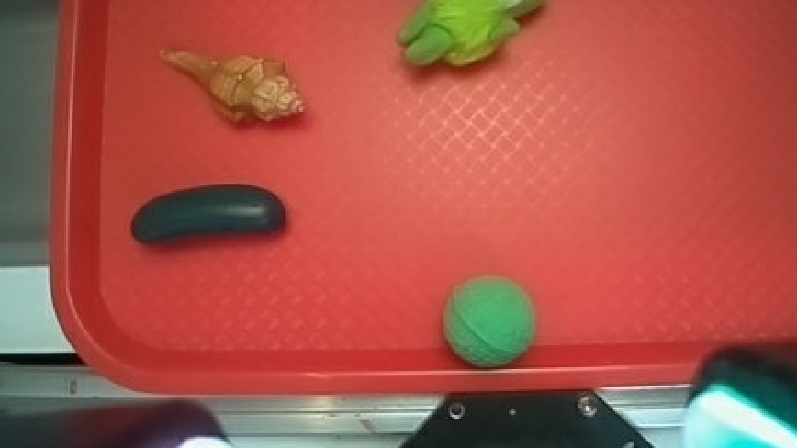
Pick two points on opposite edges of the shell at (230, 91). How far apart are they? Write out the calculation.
True size ≈ 2.9 cm
Edges: (228, 119), (234, 57)
Size in pixels = √((234 - 228)² + (119 - 57)²) = 62 px
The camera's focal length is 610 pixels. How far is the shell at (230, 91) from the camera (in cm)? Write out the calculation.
Depth = focal length × true size / size in pixels = 610 × 2.9 / 62 = 28.5 cm
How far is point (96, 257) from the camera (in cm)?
29.2
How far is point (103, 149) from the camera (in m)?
0.30
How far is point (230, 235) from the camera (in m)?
0.29
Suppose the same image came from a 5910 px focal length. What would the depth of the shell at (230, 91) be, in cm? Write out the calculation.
Depth = focal length × true size / size in pixels = 5910 × 2.9 / 62 = 276.4 cm
